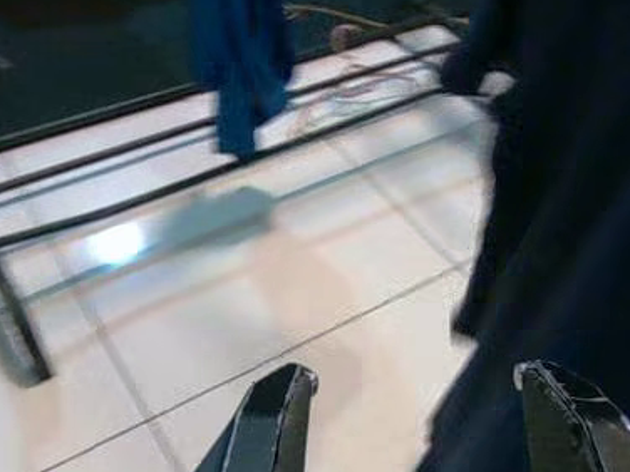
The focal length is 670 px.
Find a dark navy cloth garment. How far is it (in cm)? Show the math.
Pixel: (240, 42)
Opposite edges: (192, 30), (287, 23)
Apparent size = sqrt((287 - 192)^2 + (30 - 23)^2) = 95 px
Actual size: about 11.9 cm
Depth = focal length * actual size / apparent size = 670 * 11.9 / 95 = 83.9 cm
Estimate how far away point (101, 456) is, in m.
0.84
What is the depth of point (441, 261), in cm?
110.3
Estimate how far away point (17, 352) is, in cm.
90.2
